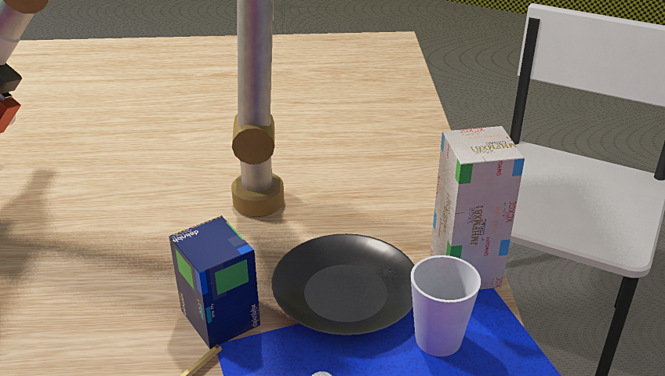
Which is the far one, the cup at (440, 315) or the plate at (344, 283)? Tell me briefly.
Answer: Probably the plate.
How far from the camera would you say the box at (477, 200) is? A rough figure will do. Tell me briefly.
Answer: Estimated at 814 millimetres.
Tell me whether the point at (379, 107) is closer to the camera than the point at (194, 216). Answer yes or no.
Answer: no
